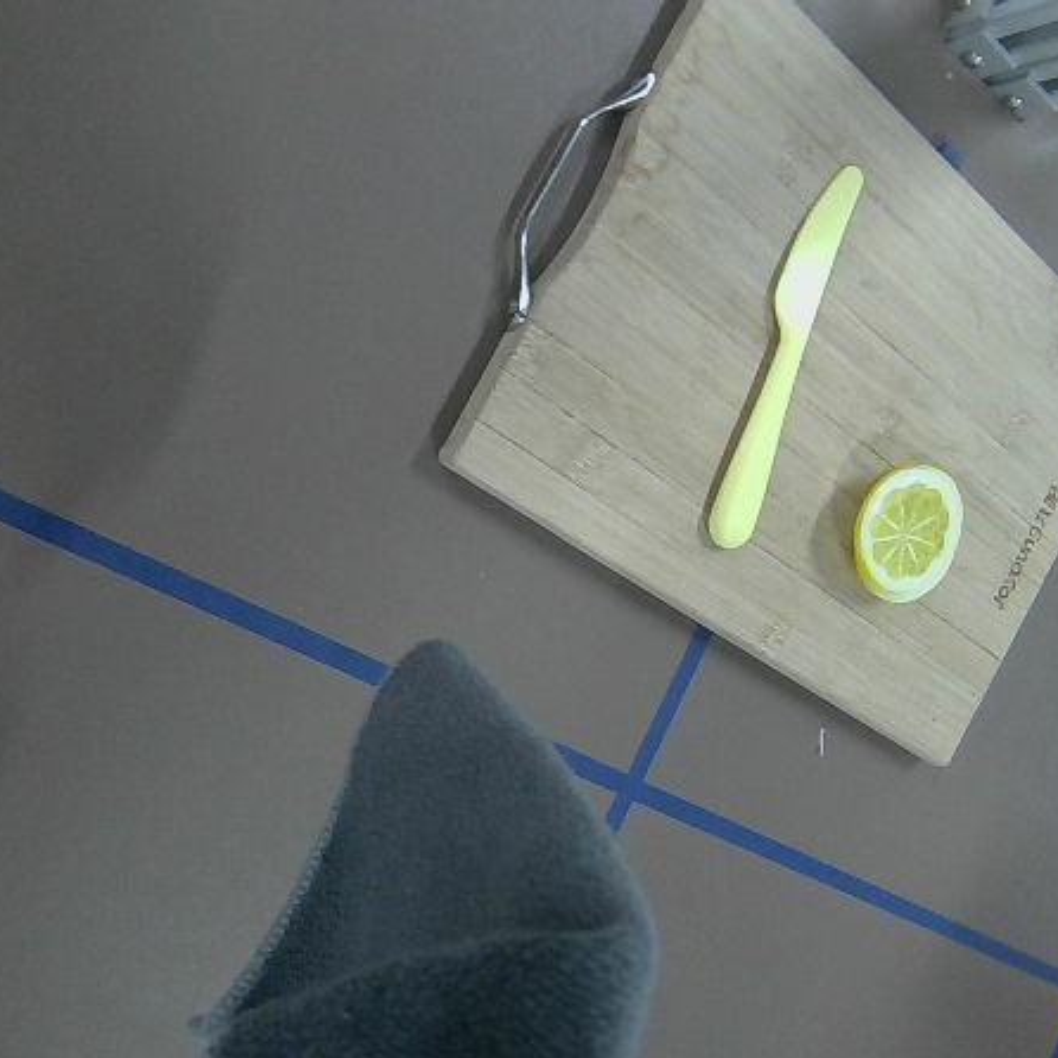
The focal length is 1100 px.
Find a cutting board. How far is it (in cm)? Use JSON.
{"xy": [954, 357], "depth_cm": 52.7}
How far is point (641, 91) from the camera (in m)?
0.439
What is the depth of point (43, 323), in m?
0.374
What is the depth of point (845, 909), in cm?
58.4
